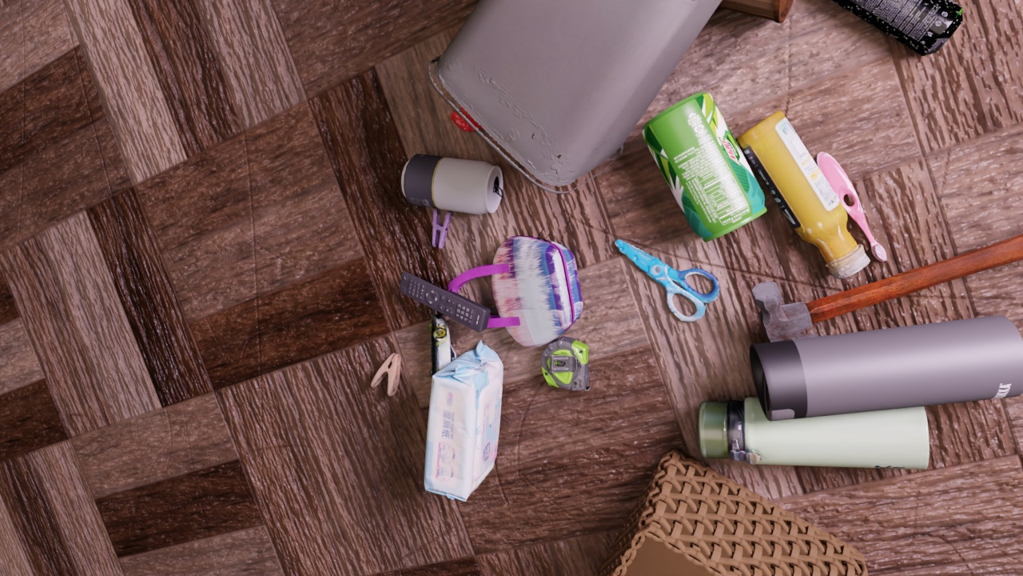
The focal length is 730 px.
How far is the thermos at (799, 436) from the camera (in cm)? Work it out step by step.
Edge pixels: (698, 427), (929, 438)
Real size parallel to the image plane ≈ 25.5 cm
Size in pixels = sqrt((929 - 698)^2 + (438 - 427)^2) = 231 px
Depth = focal length * real size / size in pixels = 730 * 25.5 / 231 = 80.6 cm
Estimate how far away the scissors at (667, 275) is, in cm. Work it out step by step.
Edge pixels: (615, 245), (719, 283)
Real size parallel to the image plane ≈ 13.0 cm
Size in pixels = sqrt((719 - 615)^2 + (283 - 245)^2) = 111 px
Depth = focal length * real size / size in pixels = 730 * 13.0 / 111 = 85.5 cm
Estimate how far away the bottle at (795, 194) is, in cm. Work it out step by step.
Edge pixels: (757, 124), (856, 273)
Real size parallel to the image plane ≈ 18.9 cm
Size in pixels = sqrt((856 - 757)^2 + (273 - 124)^2) = 179 px
Depth = focal length * real size / size in pixels = 730 * 18.9 / 179 = 77.1 cm
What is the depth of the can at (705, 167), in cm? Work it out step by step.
Edge pixels: (671, 106), (737, 228)
Real size parallel to the image plane ≈ 15.0 cm
Size in pixels = sqrt((737 - 671)^2 + (228 - 106)^2) = 139 px
Depth = focal length * real size / size in pixels = 730 * 15.0 / 139 = 78.8 cm
